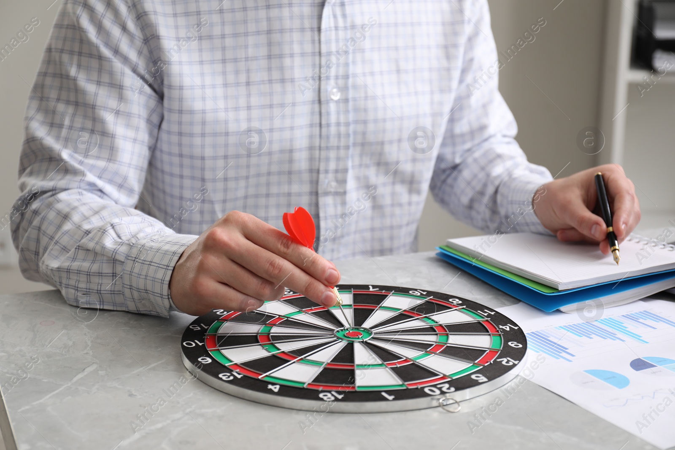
The fountain pen: how wide?
Answer: approximately 1.1 cm
Of the two, the fountain pen and the shirt cuff at pixel 152,273, which one is farther back?
Answer: the fountain pen
Along its longest axis, how long is the dartboard?
Answer: approximately 31.6 cm
